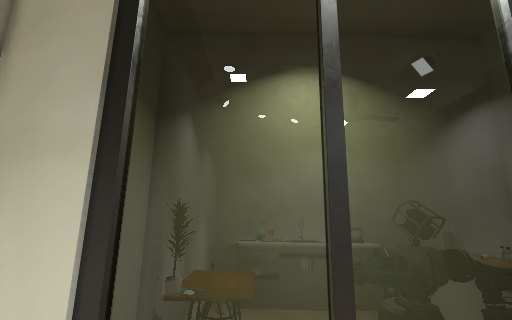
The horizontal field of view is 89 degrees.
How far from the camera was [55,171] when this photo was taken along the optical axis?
632 mm

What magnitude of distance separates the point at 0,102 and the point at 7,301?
482 mm

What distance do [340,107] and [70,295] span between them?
30.81 inches

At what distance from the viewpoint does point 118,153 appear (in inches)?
26.07

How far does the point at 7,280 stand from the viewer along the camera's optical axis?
580 mm

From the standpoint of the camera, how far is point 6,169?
0.633 m

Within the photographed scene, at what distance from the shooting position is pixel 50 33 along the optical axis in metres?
0.713

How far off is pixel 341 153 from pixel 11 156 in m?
0.820

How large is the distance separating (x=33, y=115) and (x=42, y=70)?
0.127m

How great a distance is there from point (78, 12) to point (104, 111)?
0.303 m

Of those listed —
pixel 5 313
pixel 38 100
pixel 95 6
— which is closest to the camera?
pixel 5 313

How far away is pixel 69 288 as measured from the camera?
22.68 inches

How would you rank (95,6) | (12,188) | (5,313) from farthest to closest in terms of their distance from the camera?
(95,6) > (12,188) > (5,313)

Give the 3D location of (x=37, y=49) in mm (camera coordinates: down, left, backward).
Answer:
(-298, 590, -703)

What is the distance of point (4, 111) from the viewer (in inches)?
26.17

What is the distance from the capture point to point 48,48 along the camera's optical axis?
0.703 m

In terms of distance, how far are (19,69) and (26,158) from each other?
0.250 m

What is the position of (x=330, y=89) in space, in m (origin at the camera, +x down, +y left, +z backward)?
(-0.191, -0.202, -0.704)

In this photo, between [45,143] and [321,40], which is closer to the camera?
[45,143]

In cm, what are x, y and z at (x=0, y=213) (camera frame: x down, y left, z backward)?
(12.5, 59.9, -61.1)

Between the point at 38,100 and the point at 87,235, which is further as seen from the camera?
the point at 38,100

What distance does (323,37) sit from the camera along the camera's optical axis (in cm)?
73.8

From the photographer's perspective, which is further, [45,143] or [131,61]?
[131,61]
